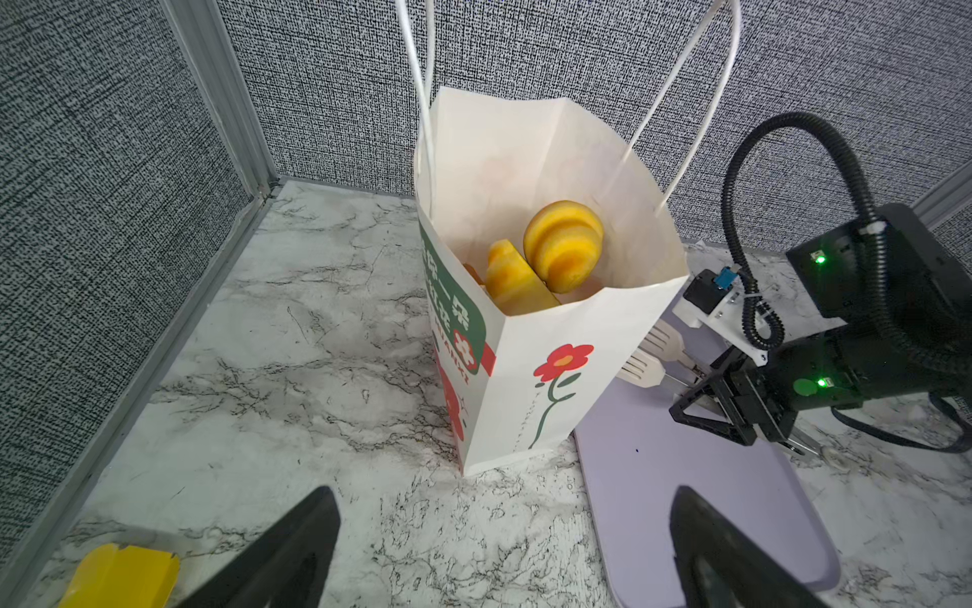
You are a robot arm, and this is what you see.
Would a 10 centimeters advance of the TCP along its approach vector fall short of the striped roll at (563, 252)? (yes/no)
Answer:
yes
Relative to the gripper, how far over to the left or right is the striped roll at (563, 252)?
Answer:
It comes to 4.8 centimeters right.
